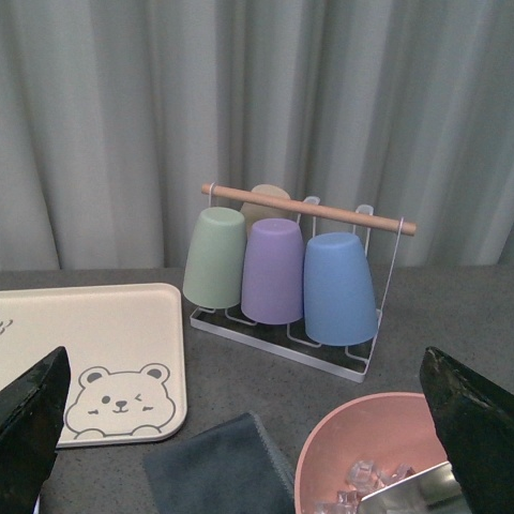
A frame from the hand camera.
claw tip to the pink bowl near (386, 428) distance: 0.315 meters
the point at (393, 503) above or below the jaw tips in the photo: below
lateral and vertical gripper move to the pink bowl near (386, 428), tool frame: right: 0.145 meters, down: 0.228 meters
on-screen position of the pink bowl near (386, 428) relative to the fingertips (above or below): below
